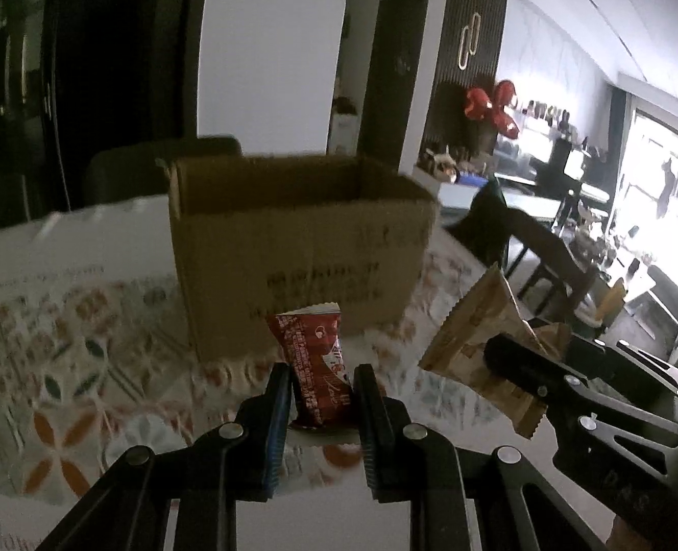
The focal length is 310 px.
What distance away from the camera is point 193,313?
8.85 inches

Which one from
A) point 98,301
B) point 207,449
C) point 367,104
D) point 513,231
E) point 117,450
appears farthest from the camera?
point 367,104

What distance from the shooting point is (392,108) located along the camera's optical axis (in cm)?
269.3

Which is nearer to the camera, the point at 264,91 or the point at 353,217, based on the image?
the point at 353,217

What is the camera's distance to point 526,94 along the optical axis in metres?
2.306

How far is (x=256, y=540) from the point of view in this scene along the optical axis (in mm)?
150

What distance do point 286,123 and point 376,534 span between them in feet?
4.612

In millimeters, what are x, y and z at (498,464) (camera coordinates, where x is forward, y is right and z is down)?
(61, 41, 47)

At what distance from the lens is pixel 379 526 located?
17.0 centimetres

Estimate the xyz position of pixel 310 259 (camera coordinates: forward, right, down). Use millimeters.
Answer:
(243, -22, -12)

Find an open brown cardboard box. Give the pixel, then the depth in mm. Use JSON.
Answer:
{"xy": [300, 248], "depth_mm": 233}

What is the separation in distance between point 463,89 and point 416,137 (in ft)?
2.003

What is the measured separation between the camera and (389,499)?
0.064m

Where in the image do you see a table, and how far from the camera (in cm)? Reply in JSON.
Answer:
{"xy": [326, 549], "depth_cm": 15.2}

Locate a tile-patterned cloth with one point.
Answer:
(45, 355)

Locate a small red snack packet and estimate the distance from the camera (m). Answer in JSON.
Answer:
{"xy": [313, 363], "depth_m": 0.115}

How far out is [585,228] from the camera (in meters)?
1.608

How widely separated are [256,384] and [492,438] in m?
0.226

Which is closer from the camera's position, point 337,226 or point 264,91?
point 337,226

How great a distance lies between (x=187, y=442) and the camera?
19.9cm

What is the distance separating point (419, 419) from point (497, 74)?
9.867ft
